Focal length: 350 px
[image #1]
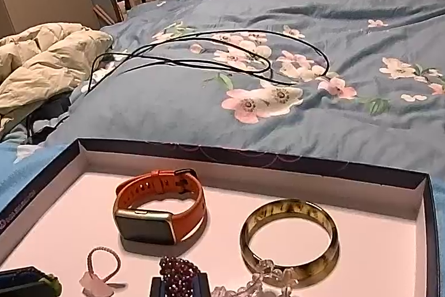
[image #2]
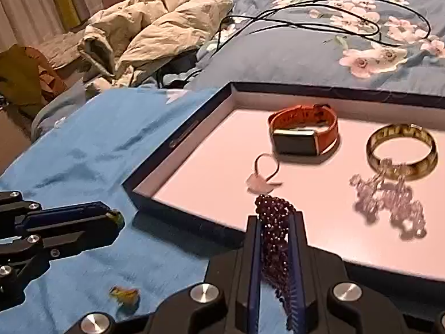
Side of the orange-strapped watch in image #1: left.
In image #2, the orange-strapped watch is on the right.
